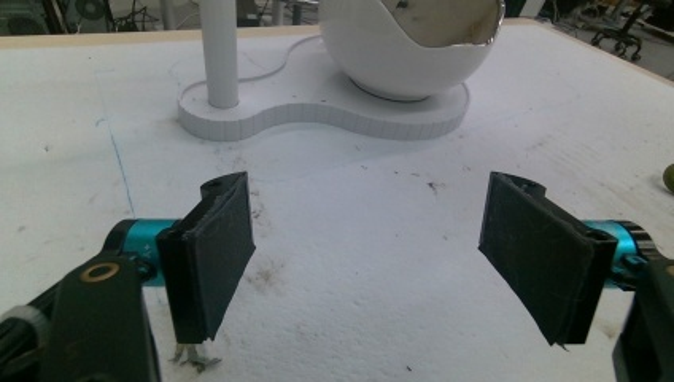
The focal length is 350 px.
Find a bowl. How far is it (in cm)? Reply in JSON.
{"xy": [407, 46], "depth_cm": 22.0}
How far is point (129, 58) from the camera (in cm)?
28.5
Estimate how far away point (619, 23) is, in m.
3.296
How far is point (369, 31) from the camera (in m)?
0.223
